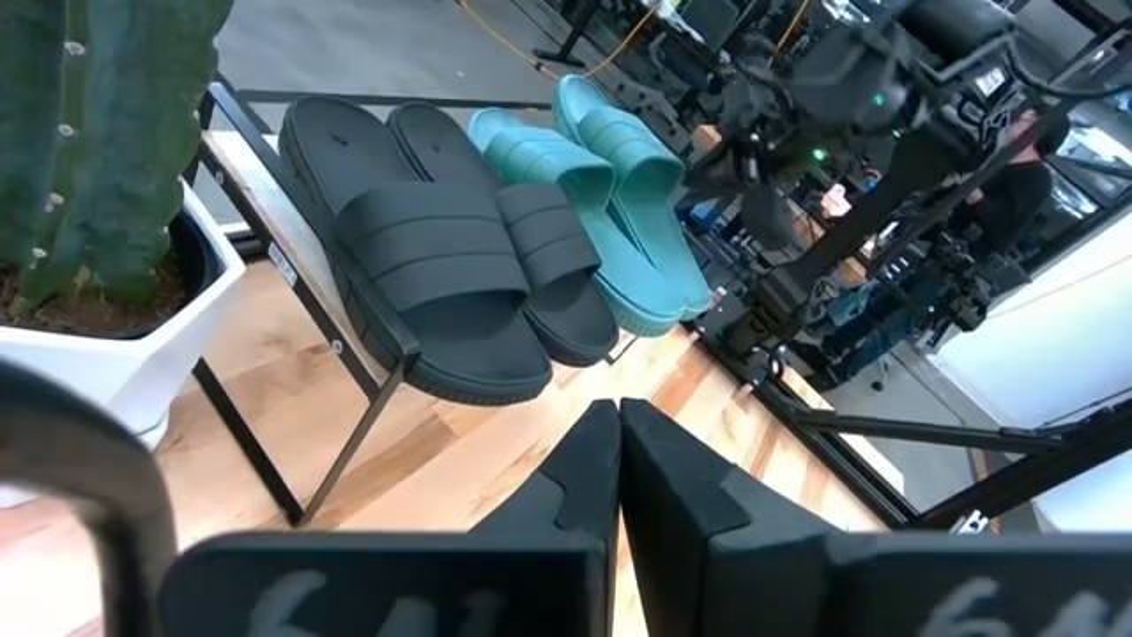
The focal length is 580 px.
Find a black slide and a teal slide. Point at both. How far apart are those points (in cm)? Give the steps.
Black slide: pixel (414, 237), depth: about 29.0 cm
Teal slide: pixel (533, 156), depth: about 43.5 cm
Difference across the image: about 9.8 cm
Depth difference = 43.5 - 29.0 = 14.5 cm
Distance = sqrt(difference across the image^2 + depth difference^2) = sqrt(9.8^2 + 14.5^2) = 17.5 cm
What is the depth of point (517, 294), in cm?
33.7
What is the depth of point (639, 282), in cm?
44.6
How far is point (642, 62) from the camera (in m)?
4.57
